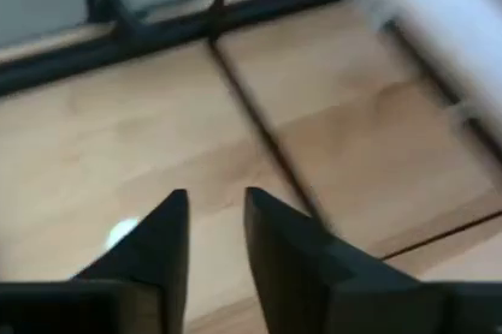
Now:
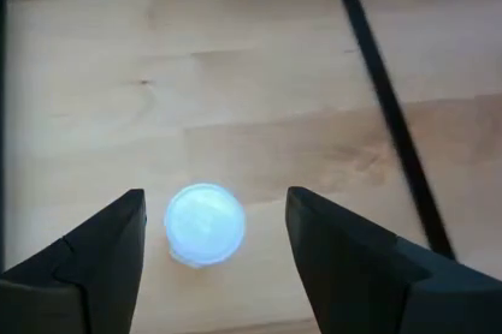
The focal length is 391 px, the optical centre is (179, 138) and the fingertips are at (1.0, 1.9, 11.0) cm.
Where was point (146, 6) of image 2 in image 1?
[67, 97]
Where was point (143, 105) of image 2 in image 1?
[81, 173]
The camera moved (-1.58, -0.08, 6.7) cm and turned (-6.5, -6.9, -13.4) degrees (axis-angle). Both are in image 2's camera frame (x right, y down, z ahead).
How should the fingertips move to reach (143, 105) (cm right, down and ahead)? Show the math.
Match in image 1: (81, 173)
Lens distortion: small
With the camera's turn undone = (81, 173) rotated by (6.5, 6.9, 13.4) degrees = (129, 111)
Parallax in x = 129 - 143 = -14 px
Pixels from centre = 129 - 179 = -50 px
Depth = (focal length · move right - pixels from centre · move ahead) / parallax = (391 · (-1.58) - (-50) · 6.7) / (-14) = (-617.78 - (-335)) / (-14) = -282.78 / (-14) = 20.2 cm
Right of the camera = (x - centre x) · depth / focal length = (143 - 179) · 20.2 / 391 = -1.9 cm
Down from the camera = (y - centre y) · depth / focal length = (105 - 138) · 20.2 / 391 = -1.7 cm
Offset = (right, down, depth) - fingertips = (-1.9, -1.7, 20.2) - (1.0, 1.9, 11.0) = (-2.9, -3.6, 9.2) cm
Would the fingertips close on that exact spot? no
